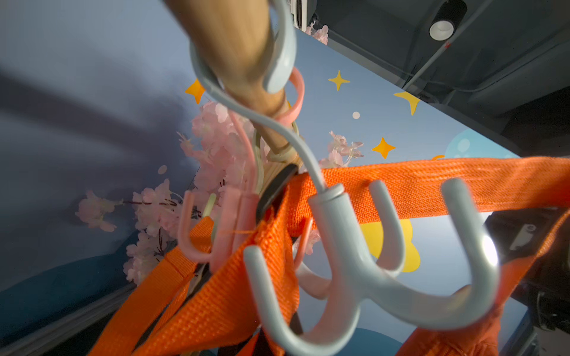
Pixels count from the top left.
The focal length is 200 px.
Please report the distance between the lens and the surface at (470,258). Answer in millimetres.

62

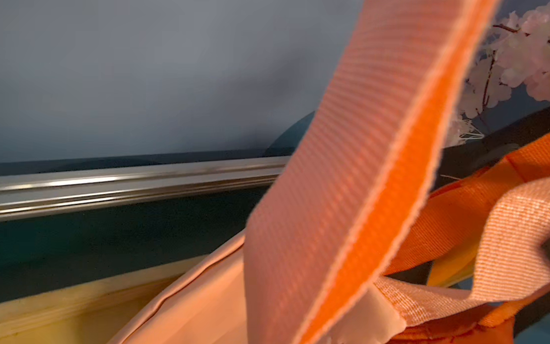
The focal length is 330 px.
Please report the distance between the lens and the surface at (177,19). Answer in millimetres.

273

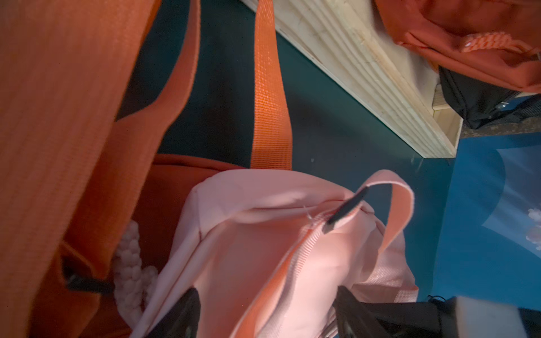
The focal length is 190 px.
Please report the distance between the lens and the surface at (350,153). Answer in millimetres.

260

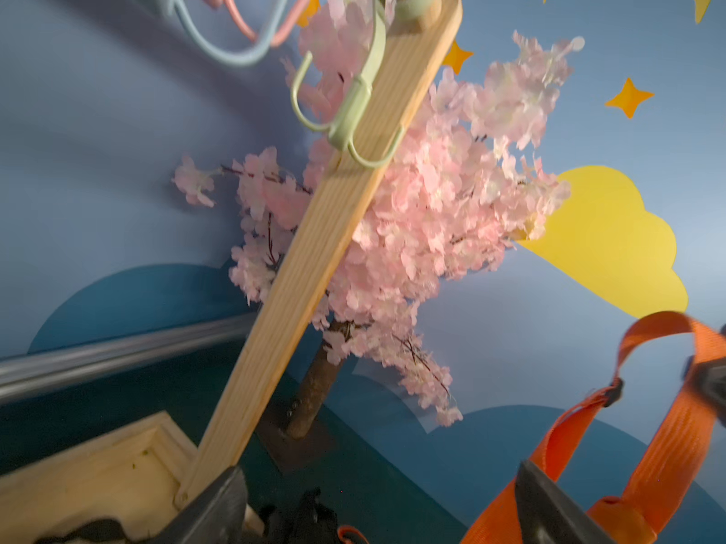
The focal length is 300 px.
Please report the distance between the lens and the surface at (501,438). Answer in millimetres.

602

